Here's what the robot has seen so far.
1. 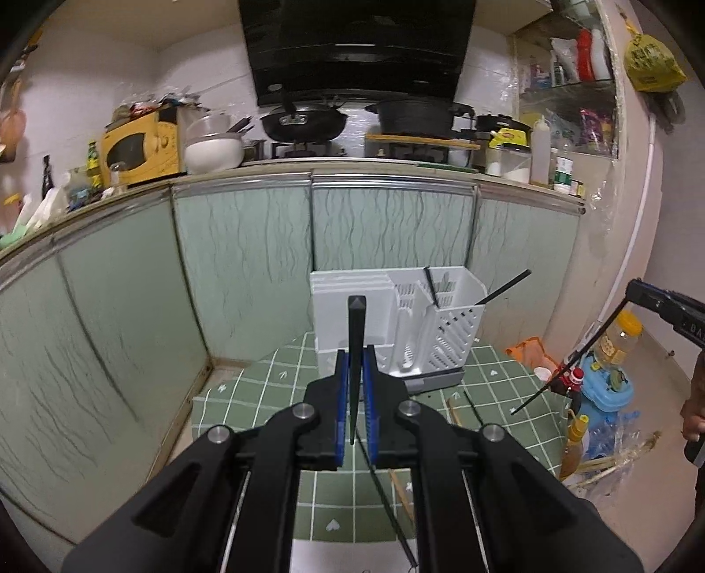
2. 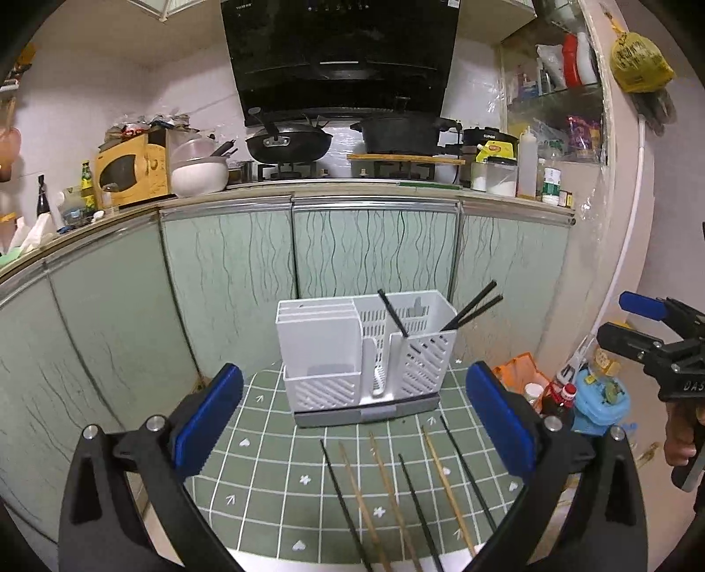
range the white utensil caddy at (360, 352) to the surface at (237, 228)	0.55 meters
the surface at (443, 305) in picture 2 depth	0.39 meters
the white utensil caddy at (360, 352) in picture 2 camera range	0.34 meters
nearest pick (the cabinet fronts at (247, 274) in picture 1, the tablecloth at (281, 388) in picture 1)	the tablecloth
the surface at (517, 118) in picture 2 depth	0.91 meters
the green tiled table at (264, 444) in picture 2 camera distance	0.34 meters
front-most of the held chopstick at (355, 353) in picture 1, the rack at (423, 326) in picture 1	the held chopstick
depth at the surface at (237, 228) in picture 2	0.70 meters
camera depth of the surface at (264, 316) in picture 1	0.86 meters
